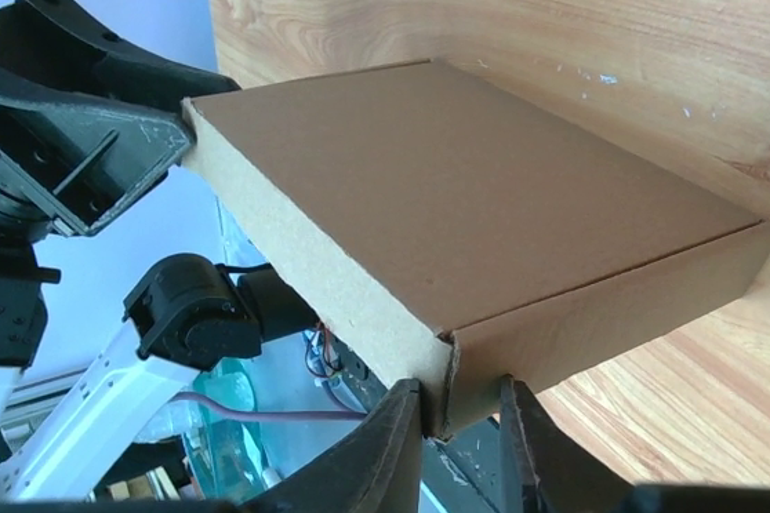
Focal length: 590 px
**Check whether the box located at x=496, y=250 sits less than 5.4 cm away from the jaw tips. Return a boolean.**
True

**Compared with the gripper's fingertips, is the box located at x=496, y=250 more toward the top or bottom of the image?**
Top

